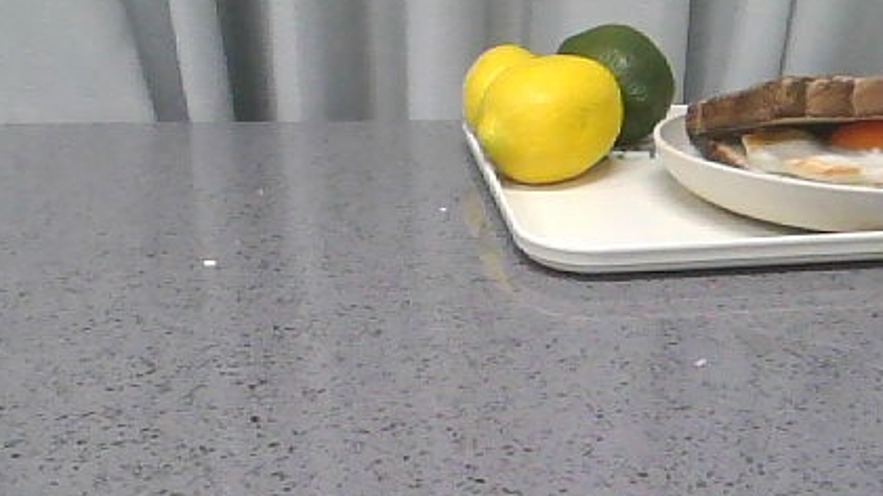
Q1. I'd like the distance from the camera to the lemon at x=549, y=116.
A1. 50.6 cm

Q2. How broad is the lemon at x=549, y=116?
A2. 7.5 cm

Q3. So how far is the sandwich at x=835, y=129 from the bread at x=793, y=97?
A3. 4.8 cm

